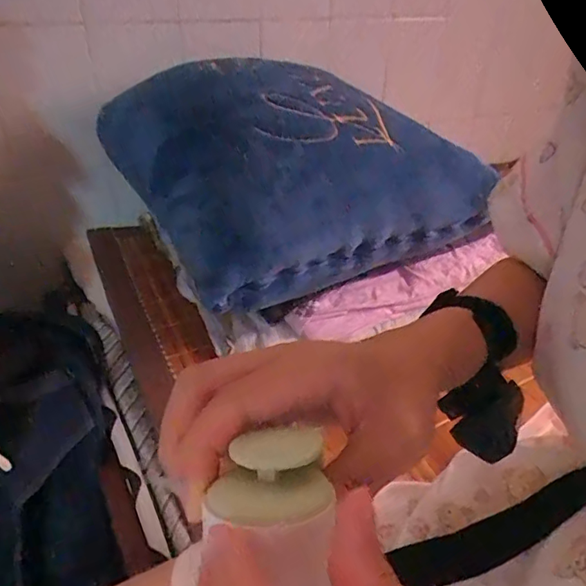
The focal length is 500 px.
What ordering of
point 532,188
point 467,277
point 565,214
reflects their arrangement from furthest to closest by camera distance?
1. point 467,277
2. point 532,188
3. point 565,214

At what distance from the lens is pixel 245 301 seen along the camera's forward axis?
1.832 feet

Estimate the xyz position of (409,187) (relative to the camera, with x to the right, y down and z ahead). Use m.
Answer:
(0.150, -0.136, 0.646)

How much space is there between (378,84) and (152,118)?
54.2cm

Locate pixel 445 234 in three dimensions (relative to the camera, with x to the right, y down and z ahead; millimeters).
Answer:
(209, -81, 687)

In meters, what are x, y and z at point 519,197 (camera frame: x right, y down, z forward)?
(0.164, -0.069, 0.363)

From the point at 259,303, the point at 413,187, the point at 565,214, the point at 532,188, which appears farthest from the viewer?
the point at 413,187

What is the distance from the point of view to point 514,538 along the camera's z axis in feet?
1.129

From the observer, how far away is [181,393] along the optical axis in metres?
0.186

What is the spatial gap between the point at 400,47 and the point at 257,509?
1.173 m

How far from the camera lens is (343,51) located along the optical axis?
40.25 inches

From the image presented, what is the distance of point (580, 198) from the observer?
279 millimetres

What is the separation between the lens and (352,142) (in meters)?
0.635

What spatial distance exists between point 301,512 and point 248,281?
1.344 ft

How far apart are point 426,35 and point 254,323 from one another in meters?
0.863

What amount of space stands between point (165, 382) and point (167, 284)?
0.196 meters

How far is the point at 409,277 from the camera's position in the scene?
0.741 meters

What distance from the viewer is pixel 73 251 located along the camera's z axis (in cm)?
82.7

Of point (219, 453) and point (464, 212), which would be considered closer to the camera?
point (219, 453)

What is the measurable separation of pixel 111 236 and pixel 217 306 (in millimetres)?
433

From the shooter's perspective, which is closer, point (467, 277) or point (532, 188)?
point (532, 188)

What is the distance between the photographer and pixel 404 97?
116.7cm

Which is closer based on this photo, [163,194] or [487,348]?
[487,348]
